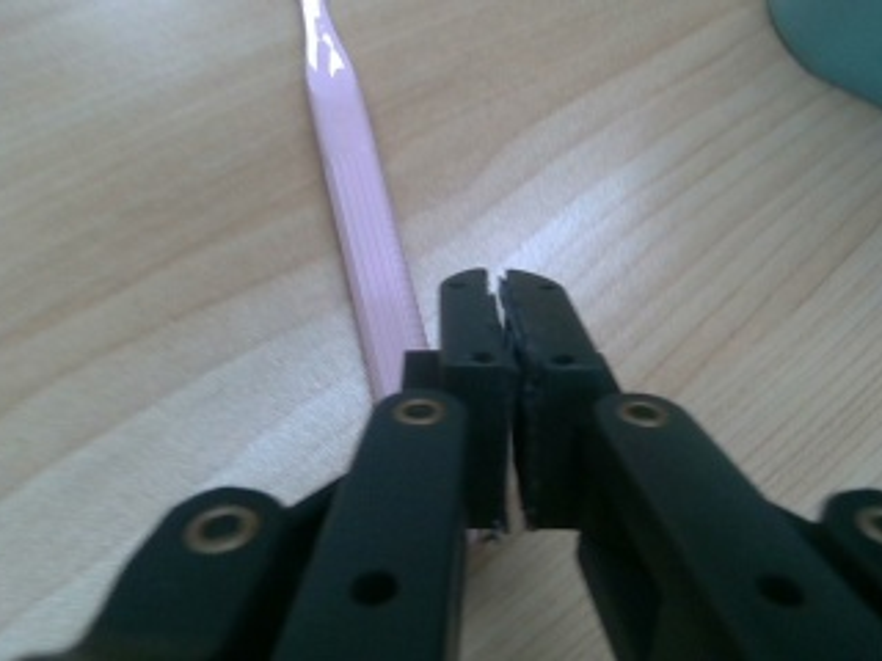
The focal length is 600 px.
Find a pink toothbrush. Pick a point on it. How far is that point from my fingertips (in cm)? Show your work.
Where the fingertips would meet: pixel (511, 364), depth ≈ 11.2 cm
Pink toothbrush: pixel (356, 207), depth ≈ 12.9 cm
Ahead = object depth − fingertip depth = 12.9 − 11.2 = 1.7 cm
Right of the fingertips ≈ -3.2 cm
Down from the fingertips ≈ -3.3 cm
Distance = √(ahead² + right² + down²) = √(1.7² + (-3.2)² + (-3.3)²) = 4.9 cm
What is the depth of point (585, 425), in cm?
7.8
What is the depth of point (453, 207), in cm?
13.7
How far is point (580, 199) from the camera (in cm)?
14.4
